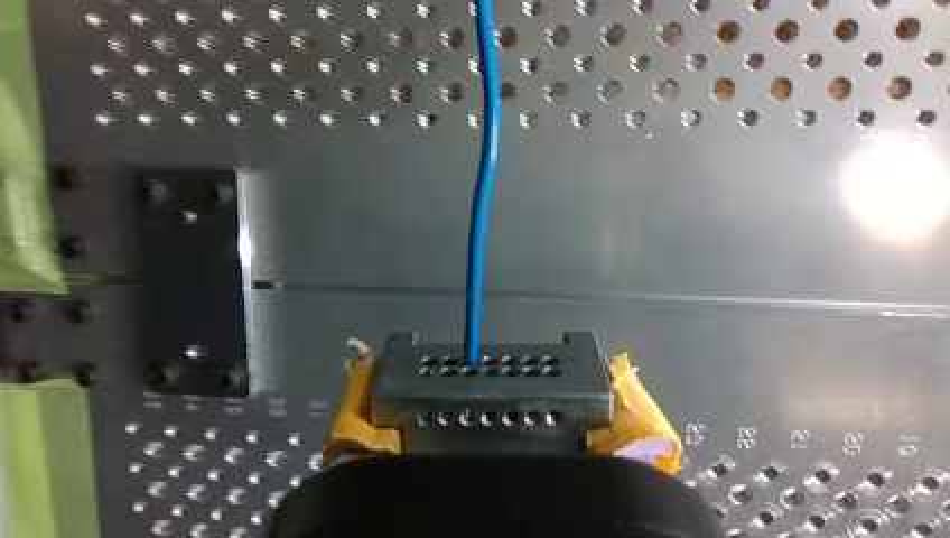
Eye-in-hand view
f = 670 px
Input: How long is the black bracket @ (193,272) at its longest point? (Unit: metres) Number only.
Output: 0.097
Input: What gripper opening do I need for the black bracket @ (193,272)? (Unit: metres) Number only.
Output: 0.049
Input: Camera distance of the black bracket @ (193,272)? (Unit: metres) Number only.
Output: 0.290
